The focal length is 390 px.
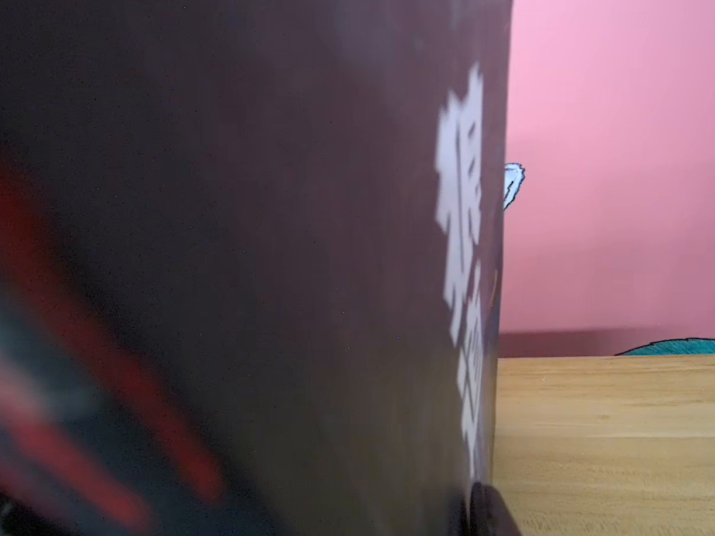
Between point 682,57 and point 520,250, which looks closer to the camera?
point 682,57

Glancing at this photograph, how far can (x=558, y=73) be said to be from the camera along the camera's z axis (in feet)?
0.994

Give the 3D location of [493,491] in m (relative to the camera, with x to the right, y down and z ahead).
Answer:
(0.029, 0.045, 0.079)

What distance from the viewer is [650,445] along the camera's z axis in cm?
18.6

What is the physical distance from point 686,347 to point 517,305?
0.202 metres

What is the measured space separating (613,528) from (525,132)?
0.924 ft

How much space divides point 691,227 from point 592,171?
4.52 inches

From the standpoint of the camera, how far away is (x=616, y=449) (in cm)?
19.0

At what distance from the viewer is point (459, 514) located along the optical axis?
0.273 feet

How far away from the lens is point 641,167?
0.320 m

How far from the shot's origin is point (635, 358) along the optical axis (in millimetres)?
229

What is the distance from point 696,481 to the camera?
0.546 ft

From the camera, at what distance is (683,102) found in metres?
0.289

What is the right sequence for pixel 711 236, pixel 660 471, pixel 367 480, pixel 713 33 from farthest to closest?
pixel 711 236 > pixel 713 33 > pixel 660 471 > pixel 367 480

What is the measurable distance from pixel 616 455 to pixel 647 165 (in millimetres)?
253

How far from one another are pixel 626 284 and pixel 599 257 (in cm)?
4.5

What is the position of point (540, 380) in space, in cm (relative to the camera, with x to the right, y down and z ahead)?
(11.8, 6.8, 23.7)

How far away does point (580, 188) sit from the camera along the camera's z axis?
1.121 ft

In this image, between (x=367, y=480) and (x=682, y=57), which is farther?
(x=682, y=57)

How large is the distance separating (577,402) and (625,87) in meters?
0.244

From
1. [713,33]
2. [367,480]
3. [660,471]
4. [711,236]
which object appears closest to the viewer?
[367,480]

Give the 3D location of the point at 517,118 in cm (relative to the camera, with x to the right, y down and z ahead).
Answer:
(13.9, -12.0, 32.7)
